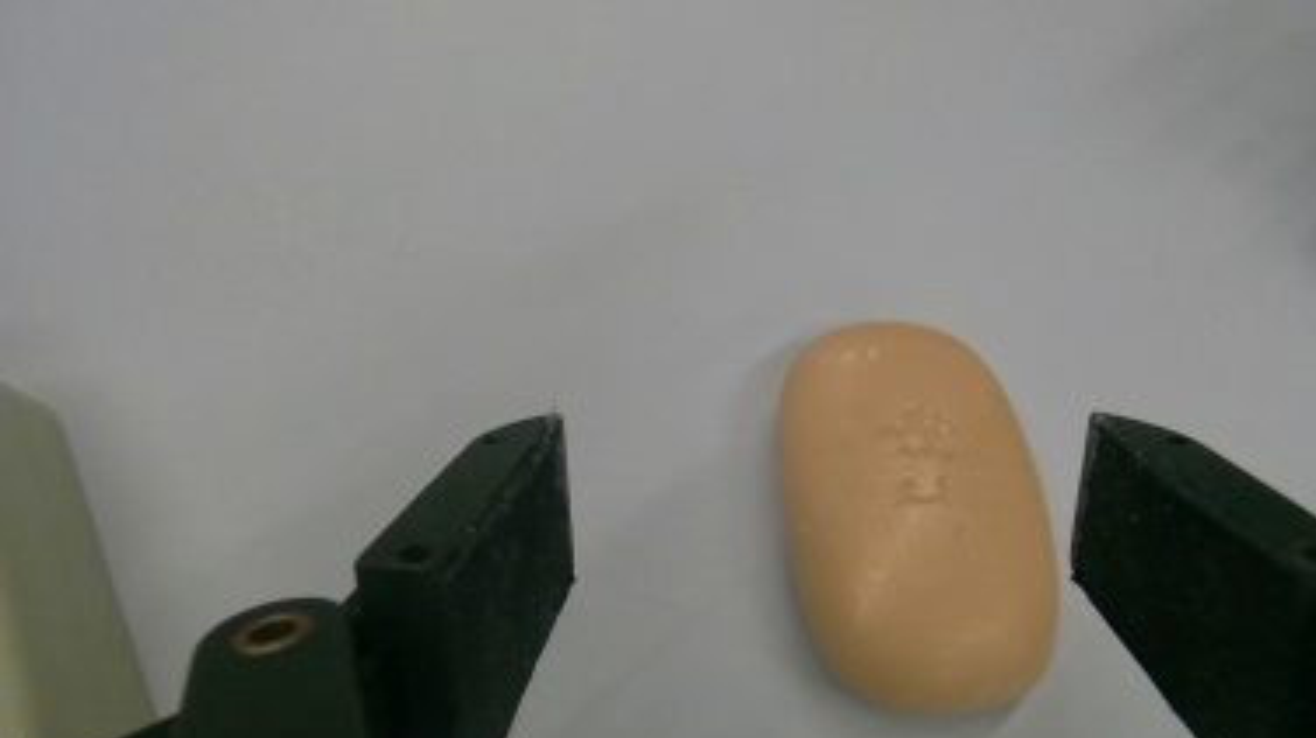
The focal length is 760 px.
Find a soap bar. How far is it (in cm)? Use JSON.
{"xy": [915, 512], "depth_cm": 15.2}
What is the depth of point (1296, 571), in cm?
6.5
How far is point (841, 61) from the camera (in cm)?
26.7
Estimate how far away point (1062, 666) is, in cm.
16.5
